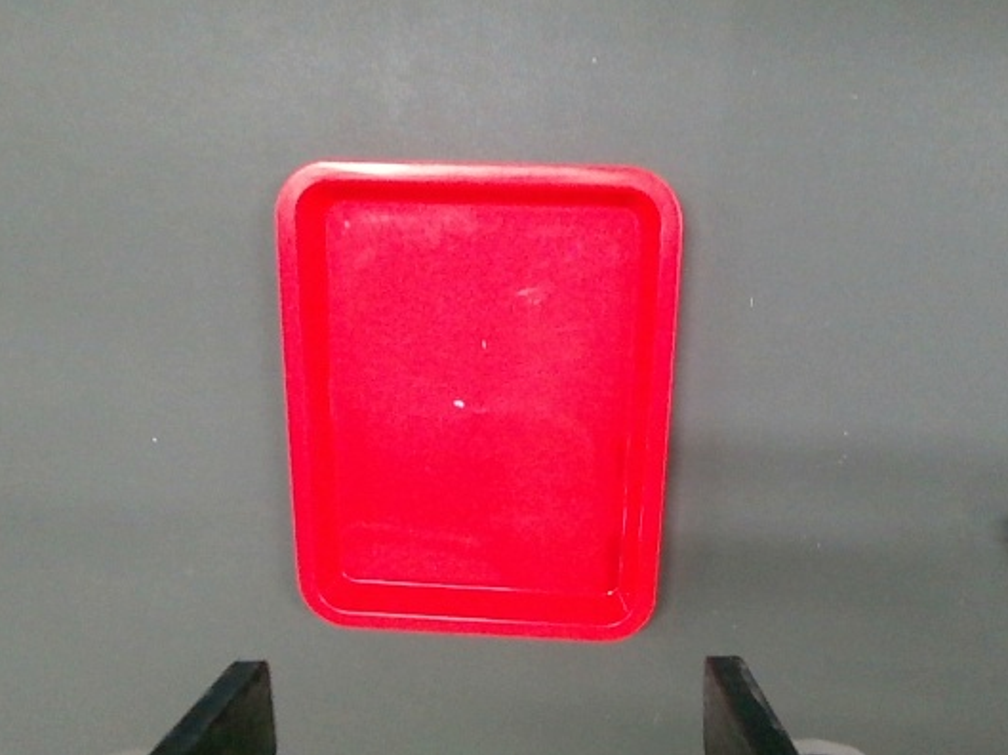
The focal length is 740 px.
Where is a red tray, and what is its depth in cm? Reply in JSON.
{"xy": [479, 313], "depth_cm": 51.5}
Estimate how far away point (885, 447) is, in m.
0.525
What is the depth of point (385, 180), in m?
0.481
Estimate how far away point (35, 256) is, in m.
0.524
